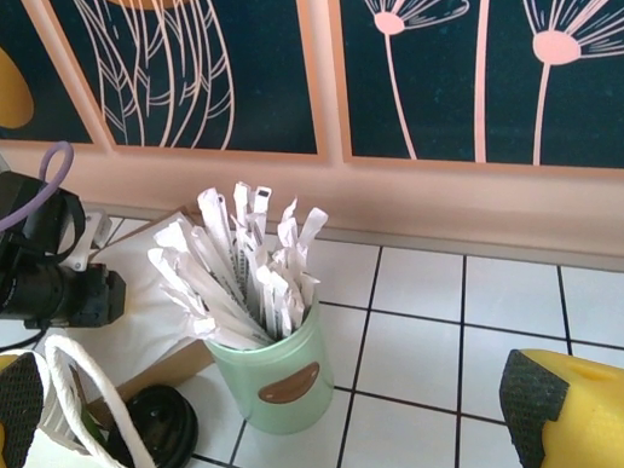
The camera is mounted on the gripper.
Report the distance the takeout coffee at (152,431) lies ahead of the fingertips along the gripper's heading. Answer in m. 0.252 m.
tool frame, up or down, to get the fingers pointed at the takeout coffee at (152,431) Down.
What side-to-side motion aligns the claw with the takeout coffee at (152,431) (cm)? Left 10.7 cm.
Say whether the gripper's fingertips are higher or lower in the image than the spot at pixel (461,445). Higher.
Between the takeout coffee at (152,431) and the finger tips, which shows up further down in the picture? The takeout coffee at (152,431).
